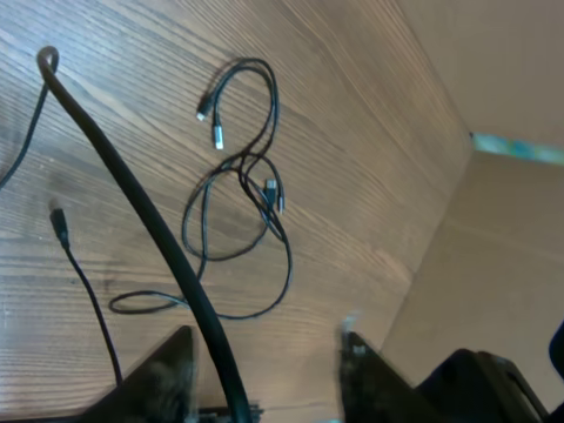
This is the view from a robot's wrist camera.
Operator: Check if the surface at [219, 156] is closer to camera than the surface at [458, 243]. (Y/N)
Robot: Y
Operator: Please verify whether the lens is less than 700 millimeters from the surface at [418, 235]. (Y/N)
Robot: N
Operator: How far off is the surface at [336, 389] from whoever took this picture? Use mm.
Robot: 910 millimeters
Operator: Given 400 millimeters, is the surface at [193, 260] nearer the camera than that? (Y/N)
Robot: N
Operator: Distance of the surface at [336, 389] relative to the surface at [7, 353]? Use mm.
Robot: 724 millimeters
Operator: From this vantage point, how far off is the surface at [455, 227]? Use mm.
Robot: 999 millimeters
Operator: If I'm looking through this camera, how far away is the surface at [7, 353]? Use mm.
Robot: 386 millimeters
